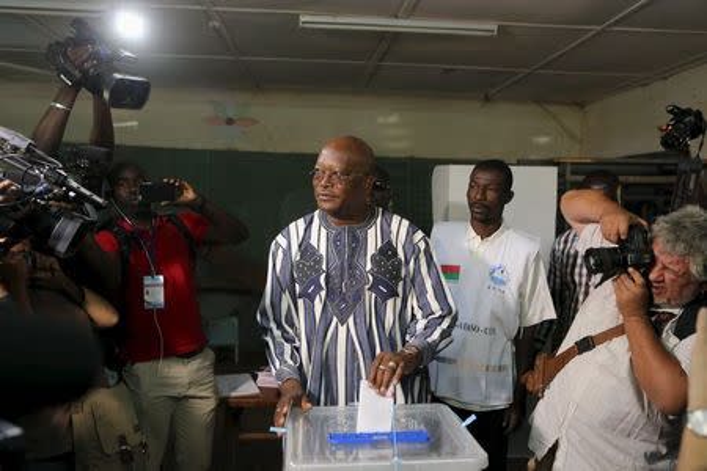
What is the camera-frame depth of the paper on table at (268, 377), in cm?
258.2
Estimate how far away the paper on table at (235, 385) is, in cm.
258.0
